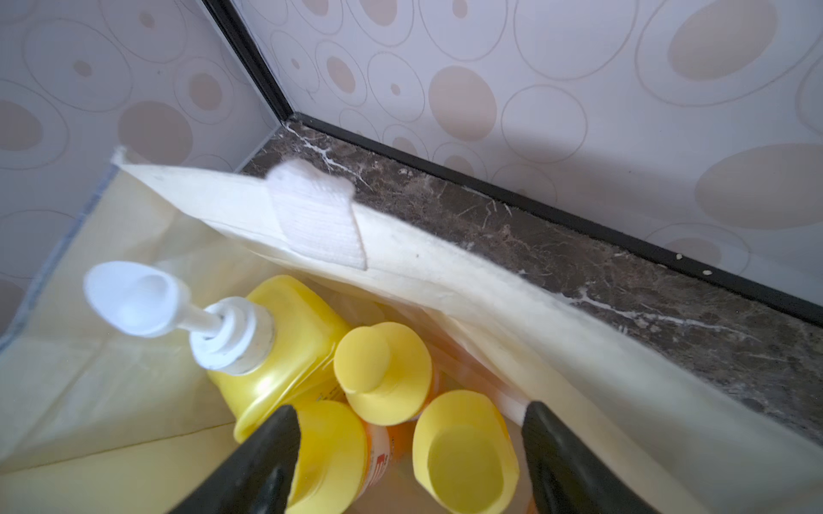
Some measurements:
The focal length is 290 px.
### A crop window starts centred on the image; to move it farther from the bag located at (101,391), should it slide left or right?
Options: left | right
right

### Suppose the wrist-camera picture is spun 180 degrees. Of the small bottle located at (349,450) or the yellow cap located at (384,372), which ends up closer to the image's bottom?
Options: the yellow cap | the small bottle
the yellow cap

